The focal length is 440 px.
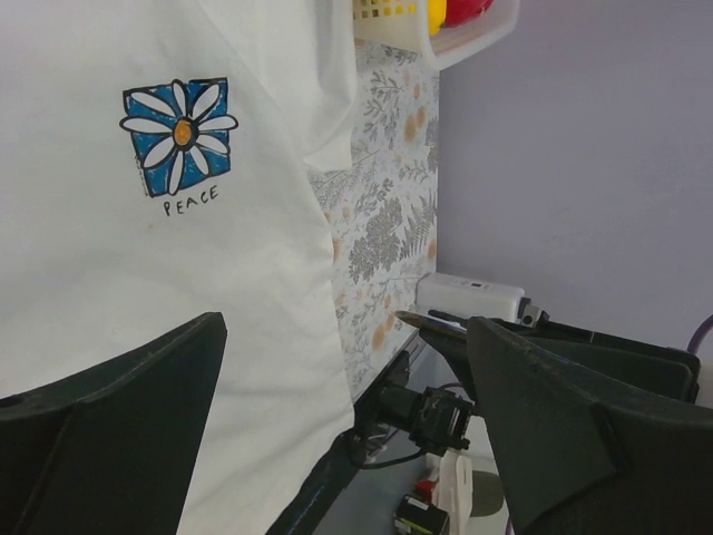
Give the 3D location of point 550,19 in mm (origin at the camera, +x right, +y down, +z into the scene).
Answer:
(286, -354, 607)

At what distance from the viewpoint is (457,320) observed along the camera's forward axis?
0.221 meters

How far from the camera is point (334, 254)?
0.505 meters

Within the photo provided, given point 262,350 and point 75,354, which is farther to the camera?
point 262,350

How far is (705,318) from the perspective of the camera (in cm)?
67.1

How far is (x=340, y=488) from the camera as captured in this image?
0.627 metres

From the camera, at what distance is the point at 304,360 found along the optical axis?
18.98 inches

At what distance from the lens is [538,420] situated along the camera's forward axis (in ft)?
0.307

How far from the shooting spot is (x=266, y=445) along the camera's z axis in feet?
1.468

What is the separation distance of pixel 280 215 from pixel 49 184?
0.191 meters

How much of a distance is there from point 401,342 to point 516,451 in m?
0.631

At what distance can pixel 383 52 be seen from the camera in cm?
51.9

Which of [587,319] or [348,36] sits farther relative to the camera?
[587,319]

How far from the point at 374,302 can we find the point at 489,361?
49.3cm

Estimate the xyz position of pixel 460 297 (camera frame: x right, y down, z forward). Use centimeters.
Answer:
(18.3, 4.1, 70.8)

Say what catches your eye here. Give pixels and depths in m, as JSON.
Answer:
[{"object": "basket", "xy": [474, 33], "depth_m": 0.500}]

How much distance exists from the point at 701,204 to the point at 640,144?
0.398 ft

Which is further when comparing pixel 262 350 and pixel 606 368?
pixel 262 350
